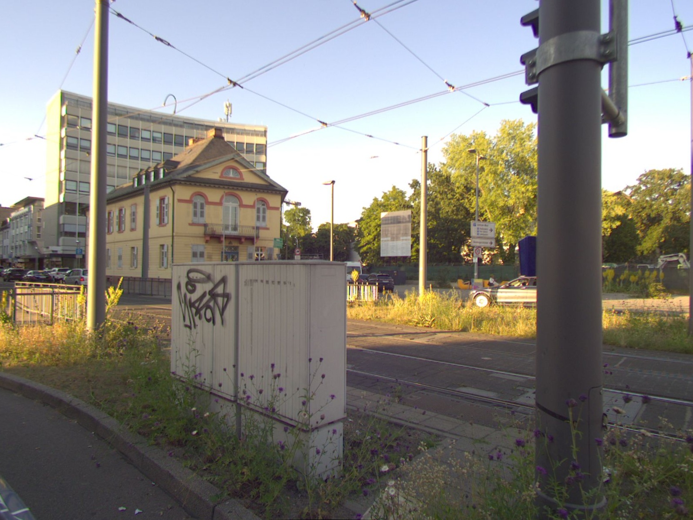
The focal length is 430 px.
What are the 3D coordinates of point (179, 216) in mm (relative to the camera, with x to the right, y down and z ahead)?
(-14232, -3548, 36005)

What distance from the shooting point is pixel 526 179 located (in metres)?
56.7

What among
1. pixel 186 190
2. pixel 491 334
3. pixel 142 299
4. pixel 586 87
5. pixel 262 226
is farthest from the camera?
pixel 262 226

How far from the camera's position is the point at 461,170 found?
63.0 m

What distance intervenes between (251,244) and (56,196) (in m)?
44.3

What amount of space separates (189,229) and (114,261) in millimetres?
15183

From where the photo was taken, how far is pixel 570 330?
10092 millimetres

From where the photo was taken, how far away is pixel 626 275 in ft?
130

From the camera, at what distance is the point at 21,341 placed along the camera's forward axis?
24.4ft

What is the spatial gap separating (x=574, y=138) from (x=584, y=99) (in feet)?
0.52

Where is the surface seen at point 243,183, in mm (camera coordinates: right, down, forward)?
(-9397, -6696, 38832)

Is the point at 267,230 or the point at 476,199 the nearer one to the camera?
the point at 267,230

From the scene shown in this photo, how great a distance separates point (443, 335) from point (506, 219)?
51.0m

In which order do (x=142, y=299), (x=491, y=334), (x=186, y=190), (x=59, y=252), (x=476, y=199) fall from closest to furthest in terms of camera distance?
(x=491, y=334) < (x=142, y=299) < (x=186, y=190) < (x=476, y=199) < (x=59, y=252)

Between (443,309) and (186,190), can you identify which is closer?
(443,309)

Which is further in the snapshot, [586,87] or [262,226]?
[262,226]

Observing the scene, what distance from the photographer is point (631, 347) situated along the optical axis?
28.7 ft

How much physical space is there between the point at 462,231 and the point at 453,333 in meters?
53.5

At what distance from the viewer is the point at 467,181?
56937 mm

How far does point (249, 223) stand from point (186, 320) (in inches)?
1074

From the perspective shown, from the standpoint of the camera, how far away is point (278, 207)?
4049 centimetres

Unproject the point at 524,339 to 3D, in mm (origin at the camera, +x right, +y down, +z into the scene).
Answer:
(3898, 1697, 9696)

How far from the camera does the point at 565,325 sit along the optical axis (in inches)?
469
